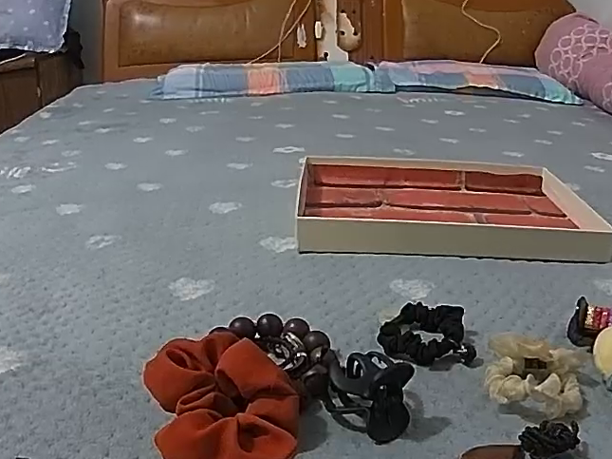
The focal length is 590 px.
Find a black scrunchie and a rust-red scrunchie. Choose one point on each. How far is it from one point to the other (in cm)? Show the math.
Black scrunchie: at (402, 321), depth ≈ 42.9 cm
Rust-red scrunchie: at (233, 407), depth ≈ 32.3 cm
Offset across the image ≈ 12.3 cm
Depth offset = 42.9 − 32.3 = 10.6 cm
Distance = √(offset across the image² + depth offset²) = √(12.3² + 10.6²) = 16.2 cm
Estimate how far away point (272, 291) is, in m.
0.497
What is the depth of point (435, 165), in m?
0.750
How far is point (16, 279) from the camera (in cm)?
51.6
